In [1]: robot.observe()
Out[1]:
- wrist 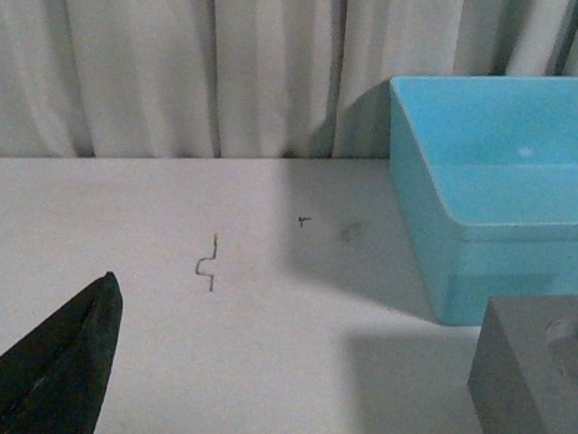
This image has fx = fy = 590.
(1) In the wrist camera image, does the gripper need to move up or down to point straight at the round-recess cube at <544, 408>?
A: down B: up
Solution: A: down
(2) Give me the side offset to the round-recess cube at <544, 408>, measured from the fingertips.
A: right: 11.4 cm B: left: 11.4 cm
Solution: A: right: 11.4 cm
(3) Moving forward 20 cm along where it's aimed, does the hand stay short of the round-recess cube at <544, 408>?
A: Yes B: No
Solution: B: No
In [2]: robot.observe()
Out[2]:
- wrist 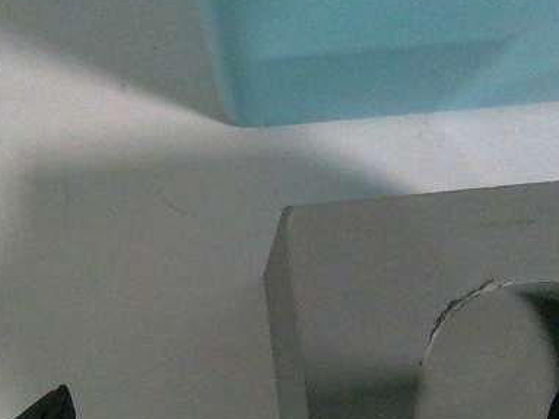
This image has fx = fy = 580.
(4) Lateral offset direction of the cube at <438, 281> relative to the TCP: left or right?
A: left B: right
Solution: B: right
